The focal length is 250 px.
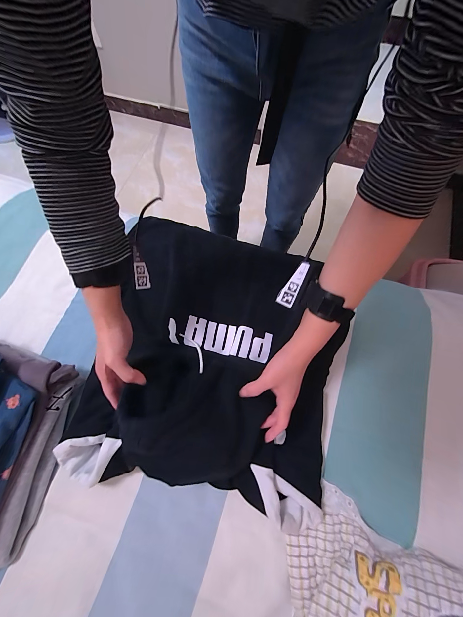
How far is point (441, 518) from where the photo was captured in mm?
396

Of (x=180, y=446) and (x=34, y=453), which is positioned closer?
(x=180, y=446)

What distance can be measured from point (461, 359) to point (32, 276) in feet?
3.000

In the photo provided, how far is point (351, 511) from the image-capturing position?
409 mm

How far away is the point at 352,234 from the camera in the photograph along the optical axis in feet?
1.006

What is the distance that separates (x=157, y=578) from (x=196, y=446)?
0.241 metres

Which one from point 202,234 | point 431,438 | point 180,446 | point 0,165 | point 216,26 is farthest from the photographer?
point 0,165

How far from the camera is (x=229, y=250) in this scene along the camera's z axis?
62.3cm

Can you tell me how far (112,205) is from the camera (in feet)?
1.139

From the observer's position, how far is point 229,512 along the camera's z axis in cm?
42.5

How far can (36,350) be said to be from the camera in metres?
0.521

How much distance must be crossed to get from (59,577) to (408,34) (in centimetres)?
77.3

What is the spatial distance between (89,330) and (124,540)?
0.377 metres

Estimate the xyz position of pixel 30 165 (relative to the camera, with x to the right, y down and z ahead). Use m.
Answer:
(-0.219, -0.156, 0.277)

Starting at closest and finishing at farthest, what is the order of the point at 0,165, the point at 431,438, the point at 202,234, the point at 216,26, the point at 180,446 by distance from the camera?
the point at 180,446
the point at 216,26
the point at 431,438
the point at 202,234
the point at 0,165

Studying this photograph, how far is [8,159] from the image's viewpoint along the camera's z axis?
152.5 cm

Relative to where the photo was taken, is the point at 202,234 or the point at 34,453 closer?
the point at 34,453

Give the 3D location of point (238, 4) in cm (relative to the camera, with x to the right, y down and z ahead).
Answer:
(1.0, -39.7, 33.0)

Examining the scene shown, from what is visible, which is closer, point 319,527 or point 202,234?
point 319,527

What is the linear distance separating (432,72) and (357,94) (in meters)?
0.380

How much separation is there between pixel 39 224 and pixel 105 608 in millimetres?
765

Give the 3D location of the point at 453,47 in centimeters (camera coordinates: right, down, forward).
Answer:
(14.3, -16.9, 16.4)

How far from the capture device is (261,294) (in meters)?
0.564
